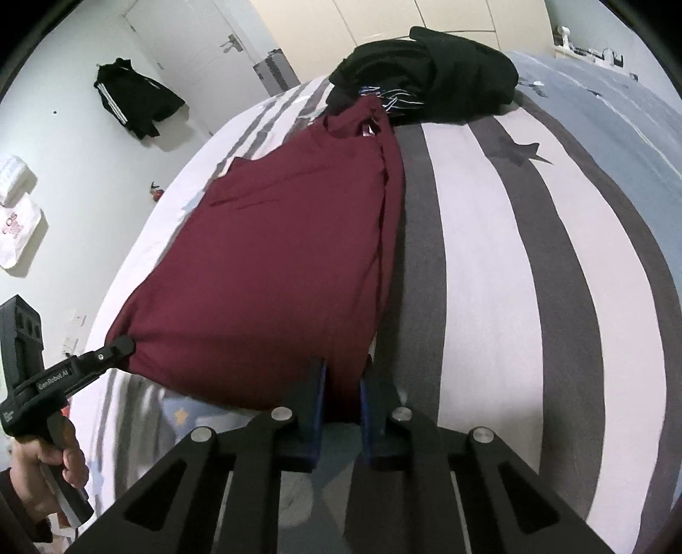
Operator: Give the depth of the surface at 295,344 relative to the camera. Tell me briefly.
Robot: It's roughly 14.9 cm from the lens.
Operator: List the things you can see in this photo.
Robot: Garments, striped bedding, grippers, a hand, a door
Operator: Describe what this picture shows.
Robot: A gripper in the foreground and another held in a hand at the left are at the lower edge of a dark red garment laid out on striped bedding, with a dark bundle of clothing behind it.
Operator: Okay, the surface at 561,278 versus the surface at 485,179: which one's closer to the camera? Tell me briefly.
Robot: Closer: the surface at 561,278
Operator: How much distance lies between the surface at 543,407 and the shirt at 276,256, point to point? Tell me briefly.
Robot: About 20.4 cm apart.
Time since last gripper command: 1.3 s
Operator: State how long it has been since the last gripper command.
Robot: It has been 1.3 s since the last gripper command.
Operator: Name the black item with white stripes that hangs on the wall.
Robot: A jacket or similar garment
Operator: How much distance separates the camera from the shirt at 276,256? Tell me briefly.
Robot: It's about 19.7 cm away.
